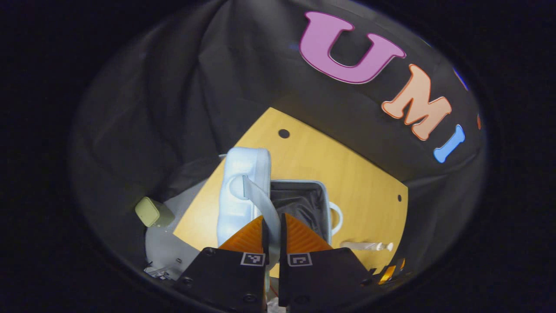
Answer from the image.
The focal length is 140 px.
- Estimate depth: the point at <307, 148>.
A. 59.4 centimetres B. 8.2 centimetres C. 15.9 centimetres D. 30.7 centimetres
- A
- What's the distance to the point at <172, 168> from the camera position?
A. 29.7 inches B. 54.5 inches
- A
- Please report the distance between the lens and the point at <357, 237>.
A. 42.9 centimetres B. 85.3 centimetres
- A
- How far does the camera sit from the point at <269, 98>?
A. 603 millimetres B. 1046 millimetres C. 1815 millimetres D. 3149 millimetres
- A
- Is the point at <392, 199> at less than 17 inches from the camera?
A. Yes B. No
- B
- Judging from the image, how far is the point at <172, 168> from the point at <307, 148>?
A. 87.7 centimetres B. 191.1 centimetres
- A
